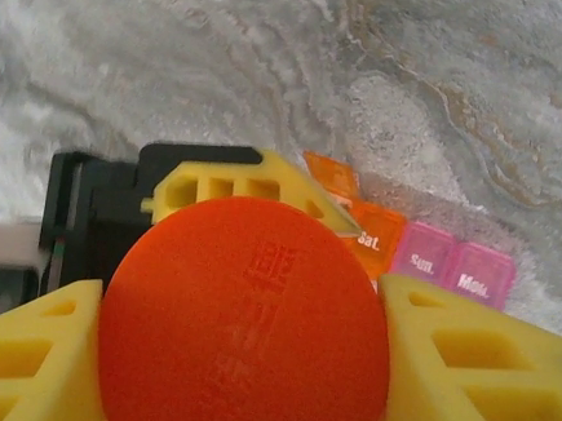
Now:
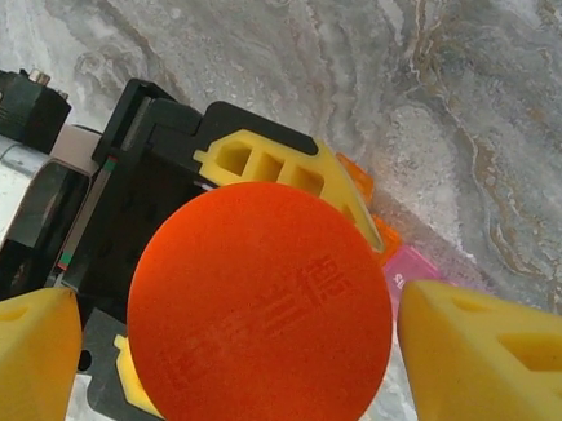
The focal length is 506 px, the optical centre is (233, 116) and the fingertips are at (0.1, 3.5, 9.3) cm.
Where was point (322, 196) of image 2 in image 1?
[280, 200]
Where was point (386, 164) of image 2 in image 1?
[362, 144]
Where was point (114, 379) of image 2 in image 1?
out of view
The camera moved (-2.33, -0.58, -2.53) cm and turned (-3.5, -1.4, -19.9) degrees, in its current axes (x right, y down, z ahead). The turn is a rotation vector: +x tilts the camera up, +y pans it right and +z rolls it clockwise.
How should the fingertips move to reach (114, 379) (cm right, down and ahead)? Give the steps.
In image 1: out of view, so can't triangulate
Estimated depth: about 15.1 cm
Right of the camera = (x - centre x) * depth / focal length = (114 - 233) * 15.1 / 506 = -3.6 cm
Down from the camera = (y - centre y) * depth / focal length = (379 - 116) * 15.1 / 506 = 7.8 cm
From the fingertips = (right, down, depth) - fingertips = (-3.6, 7.8, 15.1) - (0.1, 3.5, 9.3) = (-3.7, 4.3, 5.8) cm
Between the fingers? no
